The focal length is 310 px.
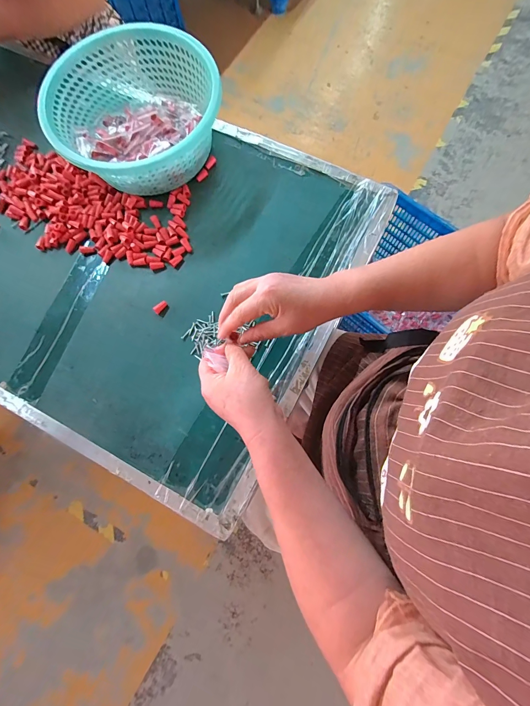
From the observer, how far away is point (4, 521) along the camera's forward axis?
3.765 feet

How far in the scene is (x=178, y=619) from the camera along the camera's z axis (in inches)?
40.61

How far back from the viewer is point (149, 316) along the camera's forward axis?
19.49 inches

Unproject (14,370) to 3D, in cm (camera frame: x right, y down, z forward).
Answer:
(-39.3, 2.7, 49.1)

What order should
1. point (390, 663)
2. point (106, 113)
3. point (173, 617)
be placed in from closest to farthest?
point (390, 663) < point (106, 113) < point (173, 617)

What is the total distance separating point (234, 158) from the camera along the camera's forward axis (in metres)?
0.57

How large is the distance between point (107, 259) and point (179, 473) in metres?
0.37

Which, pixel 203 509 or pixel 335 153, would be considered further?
pixel 335 153

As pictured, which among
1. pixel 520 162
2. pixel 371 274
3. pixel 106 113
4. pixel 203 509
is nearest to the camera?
pixel 371 274

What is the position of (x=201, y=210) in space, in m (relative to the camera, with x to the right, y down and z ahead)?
(-0.109, -0.245, 0.540)

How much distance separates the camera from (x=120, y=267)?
20.50 inches

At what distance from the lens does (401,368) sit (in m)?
0.36

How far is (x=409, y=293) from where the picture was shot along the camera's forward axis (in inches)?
13.55

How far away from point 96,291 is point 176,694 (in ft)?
4.05

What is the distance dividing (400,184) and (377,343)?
130.5 centimetres

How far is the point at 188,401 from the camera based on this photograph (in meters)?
0.45

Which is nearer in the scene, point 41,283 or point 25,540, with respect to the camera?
point 41,283

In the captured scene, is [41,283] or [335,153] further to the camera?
[335,153]

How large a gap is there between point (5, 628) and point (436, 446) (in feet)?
5.18

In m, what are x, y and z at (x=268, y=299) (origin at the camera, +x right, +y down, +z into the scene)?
(0.003, -0.057, 0.334)

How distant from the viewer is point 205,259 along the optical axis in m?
0.52

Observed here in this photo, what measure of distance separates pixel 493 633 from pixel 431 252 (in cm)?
31.2

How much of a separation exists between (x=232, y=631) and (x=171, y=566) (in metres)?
0.28
